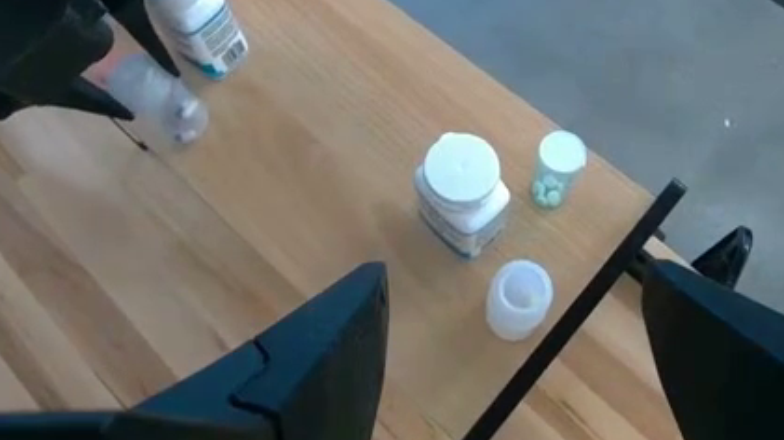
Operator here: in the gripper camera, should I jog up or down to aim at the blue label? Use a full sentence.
To aim directly at the blue label, the end effector must shift, in its own camera frame, up.

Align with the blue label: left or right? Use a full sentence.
With the gripper as reference, the blue label sits to the left.

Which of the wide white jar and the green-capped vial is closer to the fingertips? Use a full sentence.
Of the green-capped vial and the wide white jar, the one with less distance to the fingertips is the wide white jar.

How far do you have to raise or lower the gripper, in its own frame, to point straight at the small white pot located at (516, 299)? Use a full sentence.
Seen from the wrist camera, the small white pot sits off the gripper axis vertically, at 109 mm down.

